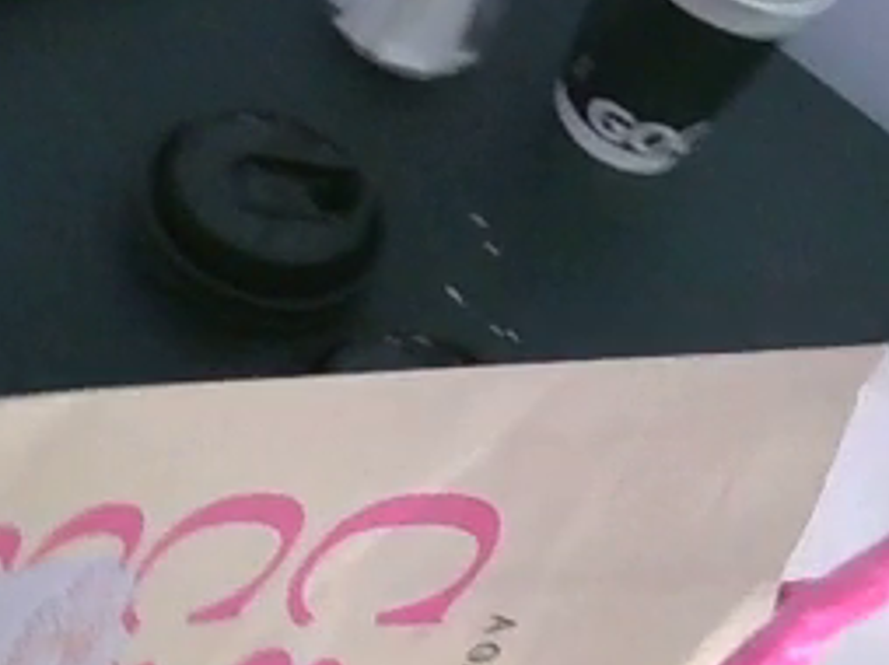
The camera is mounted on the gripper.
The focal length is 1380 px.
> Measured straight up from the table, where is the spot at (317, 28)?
about 0.0 centimetres
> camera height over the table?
about 39.7 centimetres
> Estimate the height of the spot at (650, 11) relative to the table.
about 7.8 centimetres
